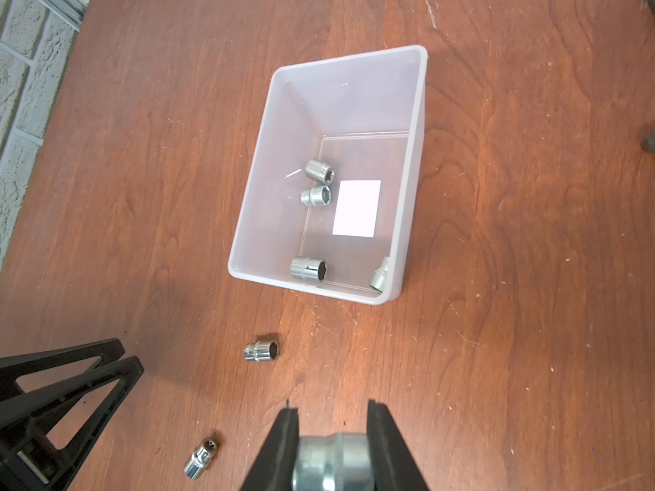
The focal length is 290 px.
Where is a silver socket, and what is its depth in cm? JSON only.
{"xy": [259, 352], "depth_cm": 24.2}
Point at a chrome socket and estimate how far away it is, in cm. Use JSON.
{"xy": [317, 170], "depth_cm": 25.0}
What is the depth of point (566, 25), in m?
0.215
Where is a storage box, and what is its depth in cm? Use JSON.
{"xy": [344, 112], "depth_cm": 23.8}
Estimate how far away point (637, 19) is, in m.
0.197
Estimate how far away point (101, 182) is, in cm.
42.2
